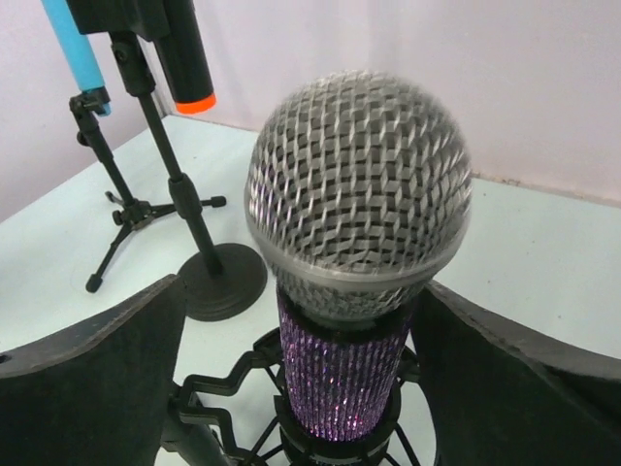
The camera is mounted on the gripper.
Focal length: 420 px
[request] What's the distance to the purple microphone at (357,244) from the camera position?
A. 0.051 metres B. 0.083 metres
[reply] B.
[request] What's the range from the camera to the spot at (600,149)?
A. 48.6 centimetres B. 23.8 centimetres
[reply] A.
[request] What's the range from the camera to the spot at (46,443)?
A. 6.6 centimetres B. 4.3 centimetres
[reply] A.
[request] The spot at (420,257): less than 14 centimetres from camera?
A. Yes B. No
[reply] A.
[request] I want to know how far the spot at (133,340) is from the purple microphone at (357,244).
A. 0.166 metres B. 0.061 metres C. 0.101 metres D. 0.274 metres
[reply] B.
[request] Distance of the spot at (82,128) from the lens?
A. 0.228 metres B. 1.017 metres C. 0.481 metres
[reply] C.
